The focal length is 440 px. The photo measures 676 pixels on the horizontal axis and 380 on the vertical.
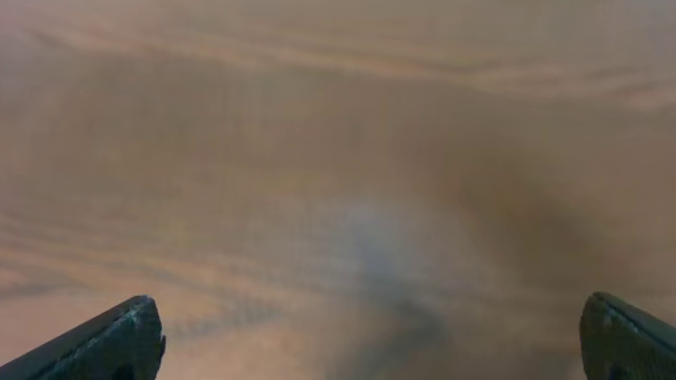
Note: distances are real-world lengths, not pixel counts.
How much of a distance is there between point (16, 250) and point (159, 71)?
14.8 cm

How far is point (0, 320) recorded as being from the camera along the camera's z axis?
22.7cm

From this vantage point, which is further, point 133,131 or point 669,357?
point 133,131

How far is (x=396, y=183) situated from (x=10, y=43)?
31.2 cm

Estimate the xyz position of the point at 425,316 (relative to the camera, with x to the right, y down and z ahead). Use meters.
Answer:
(0.045, 0.065, 0.225)

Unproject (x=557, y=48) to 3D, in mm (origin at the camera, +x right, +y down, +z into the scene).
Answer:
(179, -115, 337)

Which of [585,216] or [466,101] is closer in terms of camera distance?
[585,216]

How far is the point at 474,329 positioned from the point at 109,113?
0.268m

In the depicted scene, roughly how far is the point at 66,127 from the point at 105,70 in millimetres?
56

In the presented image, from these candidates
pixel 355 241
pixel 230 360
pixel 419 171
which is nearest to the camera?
pixel 230 360

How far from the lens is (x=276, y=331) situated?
0.222m

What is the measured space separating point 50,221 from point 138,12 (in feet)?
0.634

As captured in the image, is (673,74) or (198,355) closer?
(198,355)

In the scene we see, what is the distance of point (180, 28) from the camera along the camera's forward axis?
1.141 feet

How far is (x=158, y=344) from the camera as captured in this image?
100mm

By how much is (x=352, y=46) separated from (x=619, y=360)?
300 mm

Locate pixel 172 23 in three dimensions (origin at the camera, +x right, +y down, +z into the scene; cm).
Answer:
(-13.4, -13.5, 35.2)

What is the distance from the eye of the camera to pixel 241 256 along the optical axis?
0.244m

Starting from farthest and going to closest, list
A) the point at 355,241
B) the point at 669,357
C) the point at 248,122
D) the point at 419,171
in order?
the point at 248,122
the point at 419,171
the point at 355,241
the point at 669,357

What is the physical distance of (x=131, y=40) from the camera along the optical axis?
1.116 ft

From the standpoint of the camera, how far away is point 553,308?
0.226 m

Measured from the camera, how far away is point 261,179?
271mm

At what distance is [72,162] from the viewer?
278 mm
